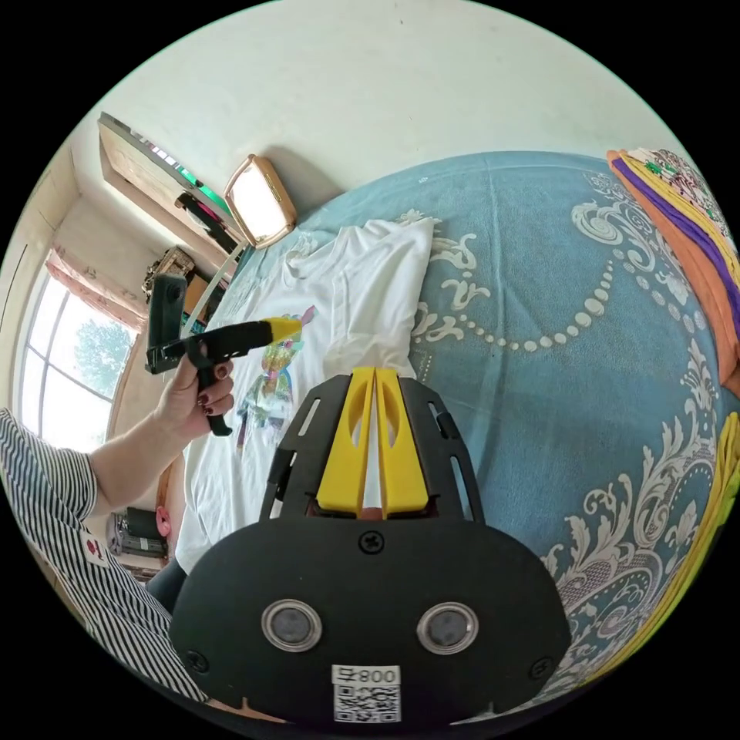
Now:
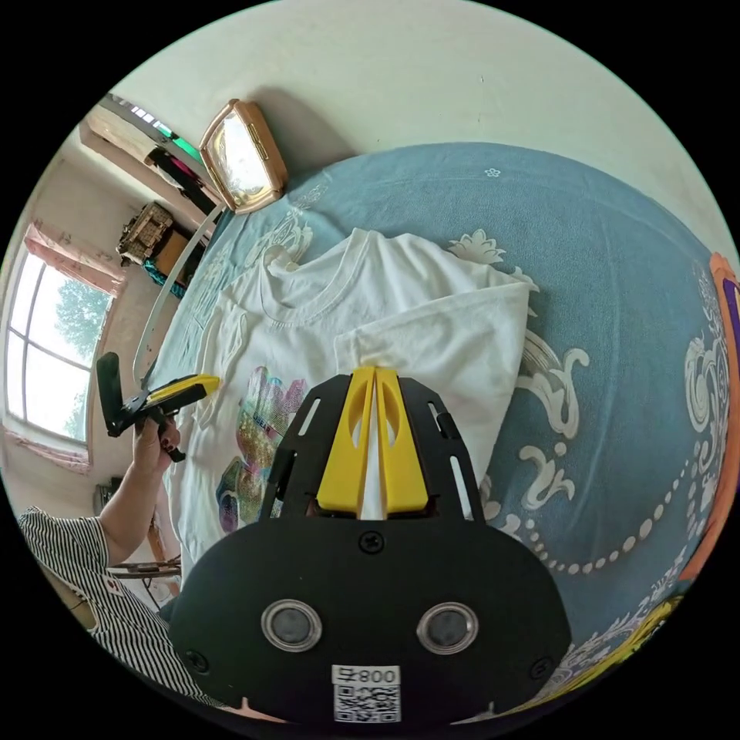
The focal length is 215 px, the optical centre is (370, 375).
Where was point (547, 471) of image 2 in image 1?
[463, 286]
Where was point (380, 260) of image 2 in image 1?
[356, 237]
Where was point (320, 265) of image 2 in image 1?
[323, 251]
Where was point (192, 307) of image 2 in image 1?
[223, 317]
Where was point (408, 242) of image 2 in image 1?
[369, 223]
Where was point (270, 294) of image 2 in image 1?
[291, 276]
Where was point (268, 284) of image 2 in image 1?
[289, 272]
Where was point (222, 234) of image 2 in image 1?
[246, 265]
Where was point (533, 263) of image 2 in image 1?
[439, 211]
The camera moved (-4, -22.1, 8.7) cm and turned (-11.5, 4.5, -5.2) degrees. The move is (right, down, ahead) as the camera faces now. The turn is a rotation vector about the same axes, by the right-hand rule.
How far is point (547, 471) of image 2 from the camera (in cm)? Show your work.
Match in image 1: (463, 286)
Lens distortion: too large to triangulate
Estimated depth ≈ 13.0 cm
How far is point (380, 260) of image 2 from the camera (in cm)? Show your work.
Match in image 1: (356, 237)
Lens distortion: too large to triangulate
Estimated depth ≈ 23.2 cm
